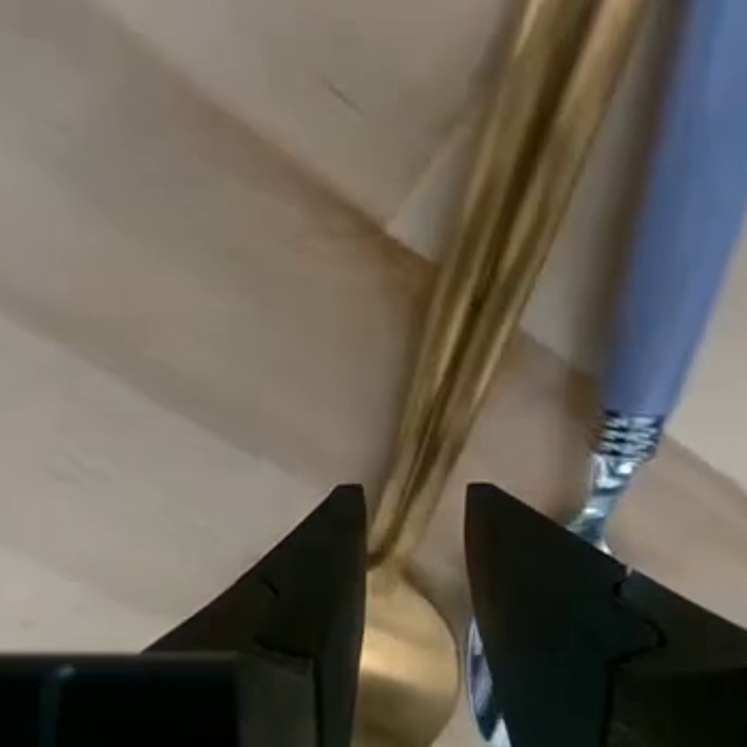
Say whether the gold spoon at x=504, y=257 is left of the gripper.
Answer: No.
